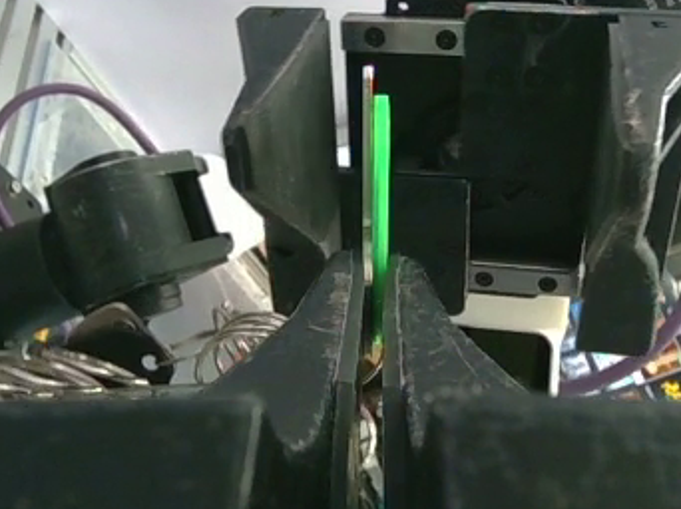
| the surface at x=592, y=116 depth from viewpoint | 205 mm |
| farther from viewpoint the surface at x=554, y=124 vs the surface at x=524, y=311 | the surface at x=524, y=311 |
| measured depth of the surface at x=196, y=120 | 802 mm |
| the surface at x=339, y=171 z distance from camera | 212 mm |
